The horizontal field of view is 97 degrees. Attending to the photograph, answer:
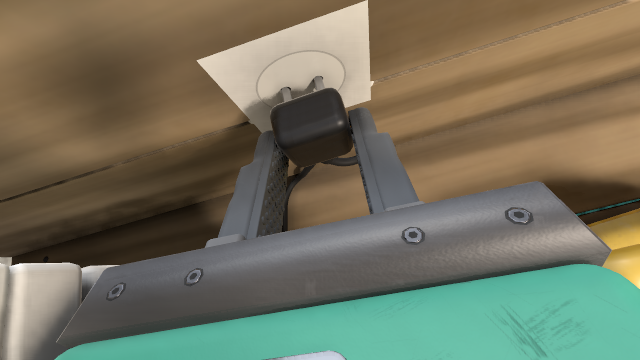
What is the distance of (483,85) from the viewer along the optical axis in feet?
0.684

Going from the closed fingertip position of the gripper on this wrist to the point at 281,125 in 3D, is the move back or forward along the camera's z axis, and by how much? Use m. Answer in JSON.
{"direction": "back", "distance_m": 0.021}

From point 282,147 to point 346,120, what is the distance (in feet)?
0.104

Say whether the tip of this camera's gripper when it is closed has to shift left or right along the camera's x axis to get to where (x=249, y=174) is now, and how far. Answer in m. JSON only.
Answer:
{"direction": "left", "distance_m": 0.028}

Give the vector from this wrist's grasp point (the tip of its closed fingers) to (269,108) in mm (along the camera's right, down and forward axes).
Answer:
(-29, -20, 22)

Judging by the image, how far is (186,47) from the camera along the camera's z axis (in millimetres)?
118

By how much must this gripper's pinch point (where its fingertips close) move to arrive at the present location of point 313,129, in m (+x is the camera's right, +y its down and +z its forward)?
(-0.001, 0.001, -0.024)

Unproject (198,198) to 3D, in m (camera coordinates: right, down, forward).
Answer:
(-0.126, 0.019, 0.294)

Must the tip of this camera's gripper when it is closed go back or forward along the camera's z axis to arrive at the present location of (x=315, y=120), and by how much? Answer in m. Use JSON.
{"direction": "back", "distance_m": 0.024}

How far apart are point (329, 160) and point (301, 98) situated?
0.168 feet

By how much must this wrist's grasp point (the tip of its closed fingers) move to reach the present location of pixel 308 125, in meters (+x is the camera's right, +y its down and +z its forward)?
(-0.003, -0.001, -0.024)

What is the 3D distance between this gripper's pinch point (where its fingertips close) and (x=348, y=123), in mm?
26

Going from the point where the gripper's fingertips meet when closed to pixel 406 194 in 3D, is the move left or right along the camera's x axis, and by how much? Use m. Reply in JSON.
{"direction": "right", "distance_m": 0.028}

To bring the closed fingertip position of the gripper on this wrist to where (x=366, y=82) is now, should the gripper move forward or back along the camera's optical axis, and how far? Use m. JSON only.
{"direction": "forward", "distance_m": 0.020}

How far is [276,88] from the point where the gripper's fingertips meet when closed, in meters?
0.035

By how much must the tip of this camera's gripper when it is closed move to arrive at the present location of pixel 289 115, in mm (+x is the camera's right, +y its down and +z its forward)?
(-12, -6, -21)

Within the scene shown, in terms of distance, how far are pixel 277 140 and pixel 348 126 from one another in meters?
0.033

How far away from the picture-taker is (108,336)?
0.060m

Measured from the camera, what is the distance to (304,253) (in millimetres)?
63

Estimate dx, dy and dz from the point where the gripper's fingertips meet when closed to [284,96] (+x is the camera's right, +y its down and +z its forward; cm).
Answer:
(-1.8, -2.2, 0.3)
